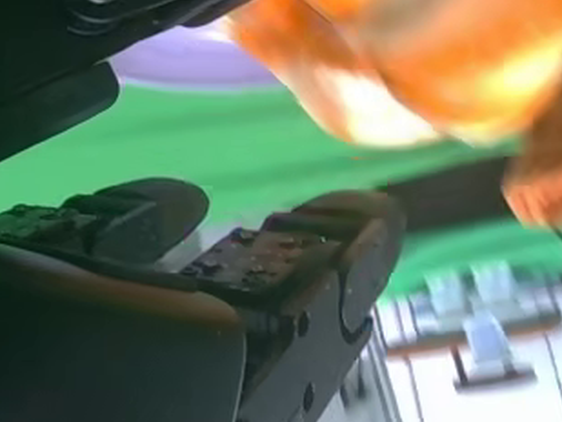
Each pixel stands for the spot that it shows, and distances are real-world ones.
> Measure the straight-line distance from the point at [399, 151] to the point at [146, 140].
21.0 centimeters
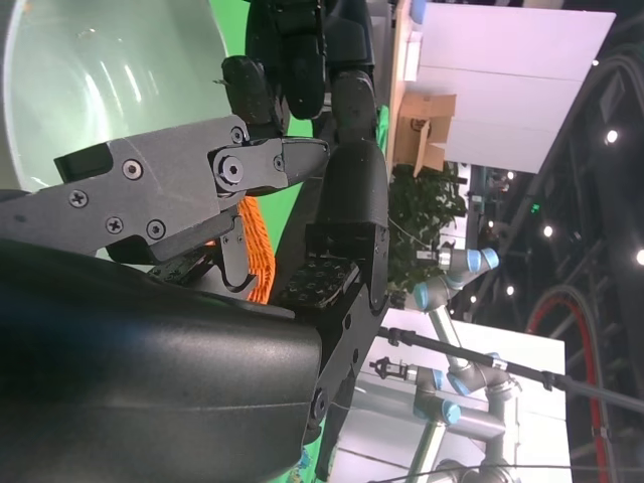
> Measure the straight-line distance from the point at [616, 61] to the point at [406, 228].
237.6 centimeters
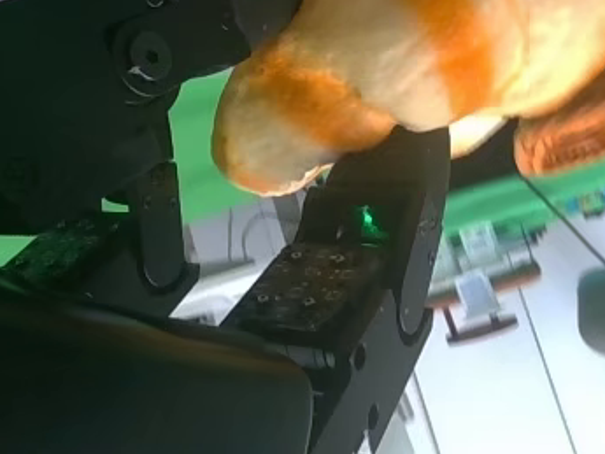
> Measure the straight-line distance from the point at [546, 132] to the point at [546, 416].
176.5 centimeters
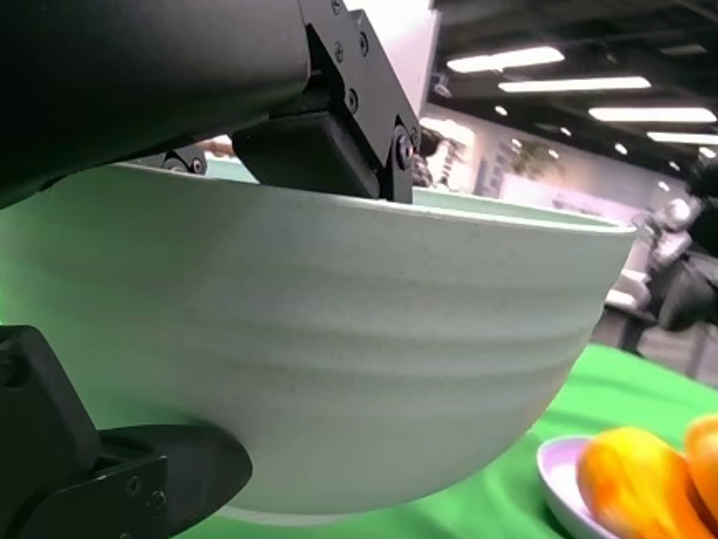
> Measure the straight-line distance from the point at [625, 95] to the point at [620, 115].
17.8 centimeters
